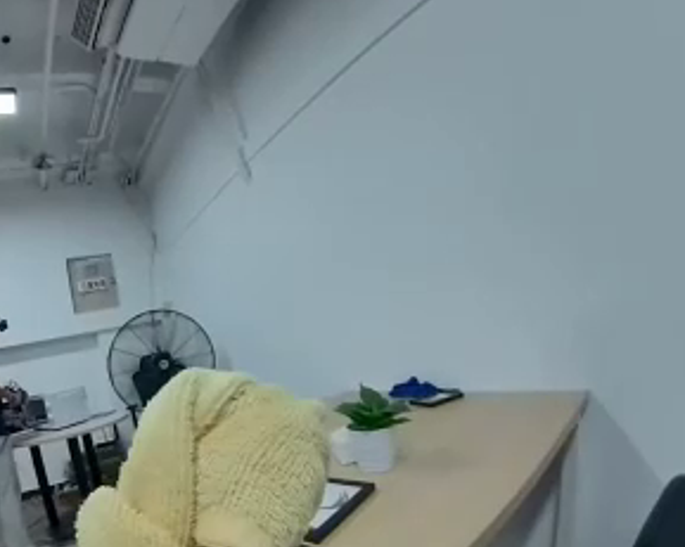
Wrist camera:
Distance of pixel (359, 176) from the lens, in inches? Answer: Pixel (359, 176) appears at a camera distance of 63.6 in.
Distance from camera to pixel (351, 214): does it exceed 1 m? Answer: Yes.
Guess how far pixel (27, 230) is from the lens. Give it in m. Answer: Pixel (27, 230) has a depth from the camera of 2.523 m.
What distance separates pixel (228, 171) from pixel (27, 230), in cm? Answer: The distance from pixel (228, 171) to pixel (27, 230) is 212.6 cm.
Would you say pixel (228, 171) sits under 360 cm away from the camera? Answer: Yes.
